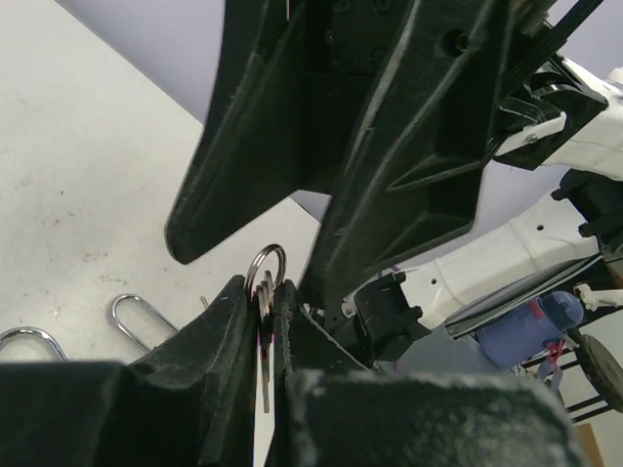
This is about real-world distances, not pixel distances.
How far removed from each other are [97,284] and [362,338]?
12.26 inches

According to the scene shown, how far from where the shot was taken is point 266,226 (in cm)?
68.4

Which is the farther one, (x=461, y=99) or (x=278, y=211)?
(x=278, y=211)

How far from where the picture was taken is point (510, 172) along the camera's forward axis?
28.91 inches

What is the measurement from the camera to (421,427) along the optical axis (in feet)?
0.10

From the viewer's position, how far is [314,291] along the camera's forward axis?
110 millimetres

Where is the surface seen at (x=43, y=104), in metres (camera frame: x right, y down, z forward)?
(-0.332, -0.160, 0.525)

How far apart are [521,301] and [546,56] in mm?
687

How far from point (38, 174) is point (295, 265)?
365mm

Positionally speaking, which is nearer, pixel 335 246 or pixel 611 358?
pixel 335 246

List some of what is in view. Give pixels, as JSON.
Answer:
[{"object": "small silver key", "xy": [263, 307]}]

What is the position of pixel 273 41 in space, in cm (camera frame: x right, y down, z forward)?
(-1.3, -6.5, 14.9)

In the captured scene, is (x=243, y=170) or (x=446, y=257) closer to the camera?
(x=243, y=170)

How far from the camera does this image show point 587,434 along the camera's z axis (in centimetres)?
223.2

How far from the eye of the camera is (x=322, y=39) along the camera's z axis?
0.534 feet

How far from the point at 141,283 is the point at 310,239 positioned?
33.6 centimetres

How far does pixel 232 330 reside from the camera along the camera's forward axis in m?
0.10

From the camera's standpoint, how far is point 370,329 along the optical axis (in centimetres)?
52.4
